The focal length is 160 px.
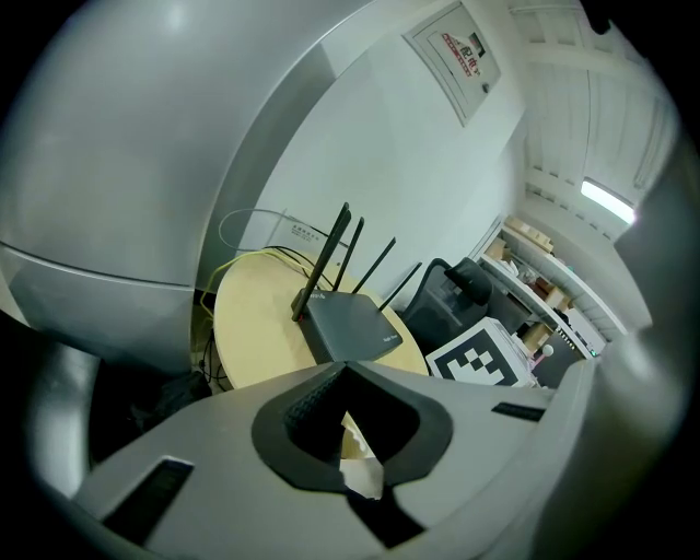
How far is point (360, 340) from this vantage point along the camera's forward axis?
30.1cm

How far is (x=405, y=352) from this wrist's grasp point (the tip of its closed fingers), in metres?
0.412

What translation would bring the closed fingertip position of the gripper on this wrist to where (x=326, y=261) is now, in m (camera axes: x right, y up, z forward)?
(-0.041, 0.076, 0.137)

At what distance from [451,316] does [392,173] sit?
905 millimetres

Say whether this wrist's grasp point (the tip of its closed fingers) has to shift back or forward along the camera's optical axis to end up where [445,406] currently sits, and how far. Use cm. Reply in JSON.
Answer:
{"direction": "back", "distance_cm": 6.2}

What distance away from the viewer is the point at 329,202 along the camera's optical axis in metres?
0.563

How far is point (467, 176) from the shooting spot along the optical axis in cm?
72.3

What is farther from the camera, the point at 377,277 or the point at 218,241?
the point at 377,277

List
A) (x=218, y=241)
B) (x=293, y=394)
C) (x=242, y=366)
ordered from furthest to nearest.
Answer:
(x=218, y=241) → (x=242, y=366) → (x=293, y=394)

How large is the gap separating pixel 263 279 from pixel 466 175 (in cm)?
108.7

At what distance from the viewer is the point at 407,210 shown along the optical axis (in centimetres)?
71.7

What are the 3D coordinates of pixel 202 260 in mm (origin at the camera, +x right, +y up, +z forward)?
(-561, 61, 513)

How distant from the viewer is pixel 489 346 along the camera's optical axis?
0.102 meters

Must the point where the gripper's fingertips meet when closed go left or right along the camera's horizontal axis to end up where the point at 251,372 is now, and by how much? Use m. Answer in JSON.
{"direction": "left", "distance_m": 0.135}

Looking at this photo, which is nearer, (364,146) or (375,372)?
(375,372)

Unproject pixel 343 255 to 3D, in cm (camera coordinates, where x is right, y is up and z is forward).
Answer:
(-1.9, 9.1, 69.3)

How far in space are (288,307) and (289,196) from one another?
38.2 cm

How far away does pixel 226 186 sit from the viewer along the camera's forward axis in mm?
405

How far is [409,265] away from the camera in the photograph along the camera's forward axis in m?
0.971

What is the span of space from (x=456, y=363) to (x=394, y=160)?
2.244ft

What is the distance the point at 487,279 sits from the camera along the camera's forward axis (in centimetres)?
84.0

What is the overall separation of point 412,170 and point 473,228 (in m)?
1.110

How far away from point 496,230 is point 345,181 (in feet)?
6.627

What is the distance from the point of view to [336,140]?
0.438 m

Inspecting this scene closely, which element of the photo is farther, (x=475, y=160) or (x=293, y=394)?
(x=475, y=160)

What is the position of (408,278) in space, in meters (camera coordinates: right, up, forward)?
(0.169, -0.004, 0.447)

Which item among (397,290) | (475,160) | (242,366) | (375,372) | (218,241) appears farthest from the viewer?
(475,160)
